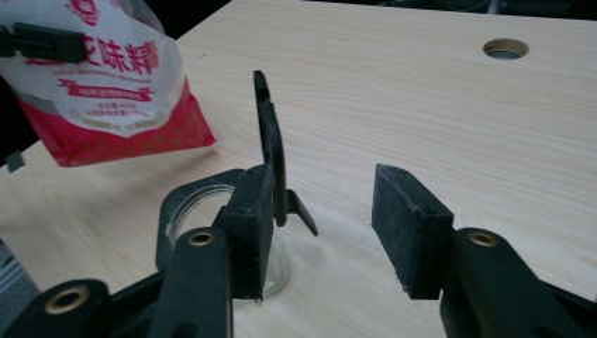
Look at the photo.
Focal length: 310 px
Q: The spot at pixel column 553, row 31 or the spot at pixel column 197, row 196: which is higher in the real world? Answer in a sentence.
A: It's the spot at pixel column 197, row 196.
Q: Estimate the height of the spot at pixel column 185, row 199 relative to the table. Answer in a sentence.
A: Its height is 8.1 centimeters.
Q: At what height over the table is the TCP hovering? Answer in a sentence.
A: I'd estimate 15.8 centimeters.
